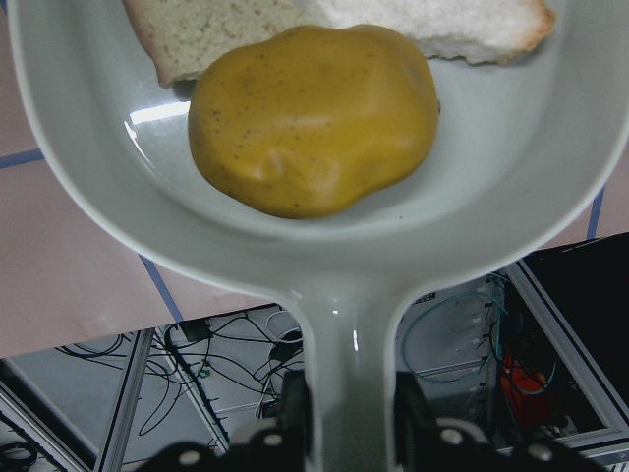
So how far away from us is pixel column 383, row 345 in this picture, in metres? Tell me briefly.
0.137 m, roughly.
For pixel column 182, row 288 and pixel column 13, row 205, how much farther from the camera is the first, in metres? Answer in a sentence.
Pixel column 182, row 288 is 0.077 m farther back.
Is it pixel column 294, row 416 or pixel column 32, row 34 that's closer to the camera? Answer in a sentence.
Pixel column 294, row 416 is closer.
